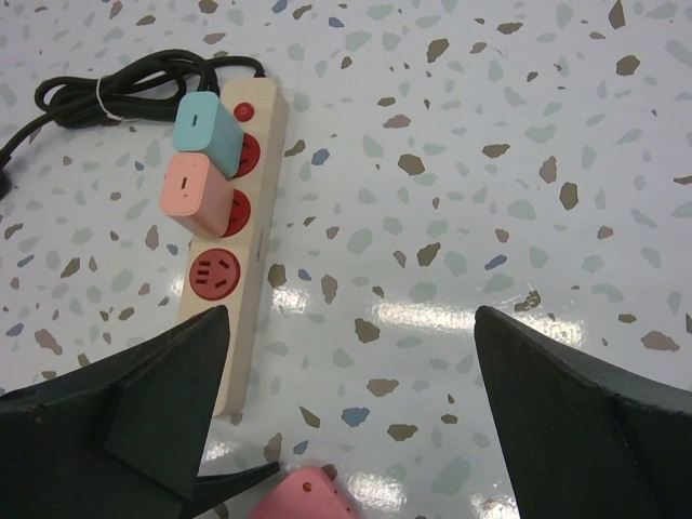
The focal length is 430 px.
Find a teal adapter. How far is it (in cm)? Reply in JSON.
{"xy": [212, 129], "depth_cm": 26.6}
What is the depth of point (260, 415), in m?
0.292
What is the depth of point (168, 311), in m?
0.322
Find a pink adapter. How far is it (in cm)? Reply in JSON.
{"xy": [195, 190], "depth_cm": 25.7}
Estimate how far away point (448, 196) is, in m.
0.309
